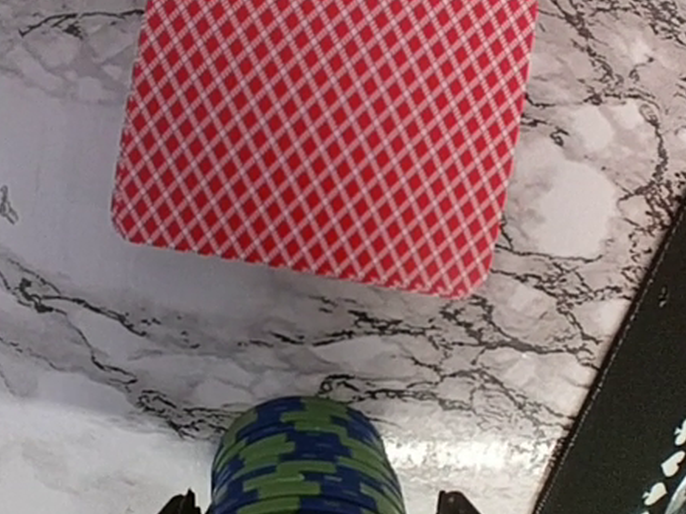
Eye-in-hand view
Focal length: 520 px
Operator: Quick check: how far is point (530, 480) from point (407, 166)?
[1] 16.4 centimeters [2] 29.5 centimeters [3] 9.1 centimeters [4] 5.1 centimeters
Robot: 3
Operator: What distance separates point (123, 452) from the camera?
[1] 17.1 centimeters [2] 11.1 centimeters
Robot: 2
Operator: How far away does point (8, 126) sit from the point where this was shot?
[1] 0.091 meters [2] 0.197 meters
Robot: 1
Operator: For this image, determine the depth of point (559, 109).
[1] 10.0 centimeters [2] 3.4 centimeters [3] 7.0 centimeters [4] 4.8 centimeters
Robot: 1
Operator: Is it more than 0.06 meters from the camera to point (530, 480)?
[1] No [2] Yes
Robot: 2
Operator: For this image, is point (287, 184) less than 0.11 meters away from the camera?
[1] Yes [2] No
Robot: 1
